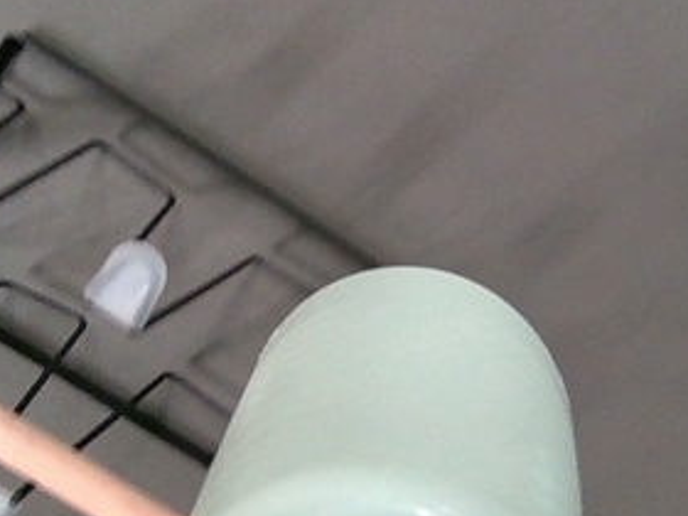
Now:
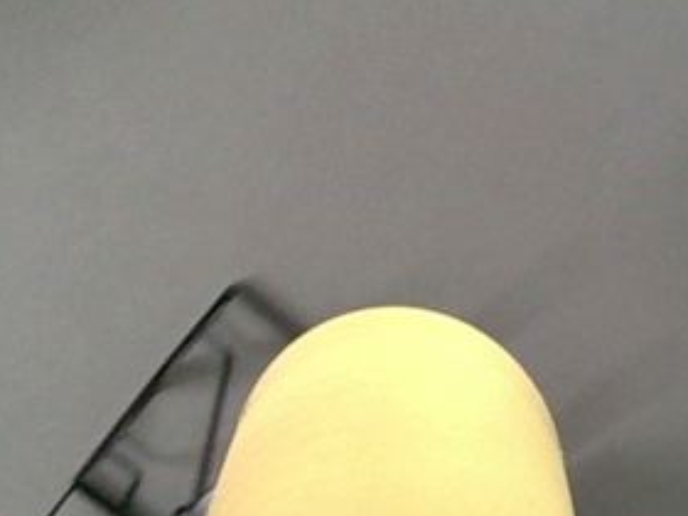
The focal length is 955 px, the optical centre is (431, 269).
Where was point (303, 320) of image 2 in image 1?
[99, 65]
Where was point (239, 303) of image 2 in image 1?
[31, 57]
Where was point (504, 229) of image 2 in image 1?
out of view
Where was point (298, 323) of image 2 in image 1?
[94, 69]
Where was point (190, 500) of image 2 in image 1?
[13, 280]
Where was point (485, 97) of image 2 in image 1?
out of view
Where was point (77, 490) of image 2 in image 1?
out of view
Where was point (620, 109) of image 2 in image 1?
out of view
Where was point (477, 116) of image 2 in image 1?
out of view
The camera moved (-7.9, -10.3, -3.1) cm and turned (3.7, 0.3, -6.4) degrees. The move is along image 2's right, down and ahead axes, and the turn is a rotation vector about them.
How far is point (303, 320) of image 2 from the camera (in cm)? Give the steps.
In image 1: (99, 65)
Lens distortion: small
Without the rotation = (99, 65) rotated by (-3.7, -0.3, 6.4) degrees = (119, 93)
Shift in y = 93 − 320 = -227 px
Pixels from centre = 93 − 269 = -176 px
Depth = (focal length × move down − pixels from centre × move ahead) / shift = (955 × (-10.3) − (-176) × (-3.1)) / (-227) = (-9836.5 − 545.6) / (-227) = -10382.1 / (-227) = 45.7 cm
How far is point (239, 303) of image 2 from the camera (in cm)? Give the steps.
In image 1: (31, 57)
Lens distortion: small
Without the rotation = (31, 57) rotated by (-3.7, -0.3, 6.4) degrees = (53, 78)
Shift in y = 78 − 303 = -225 px
Pixels from centre = 78 − 269 = -191 px
Depth = (focal length × move down − pixels from centre × move ahead) / shift = (955 × (-10.3) − (-191) × (-3.1)) / (-225) = (-9836.5 − 592.1) / (-225) = -10428.6 / (-225) = 46.3 cm
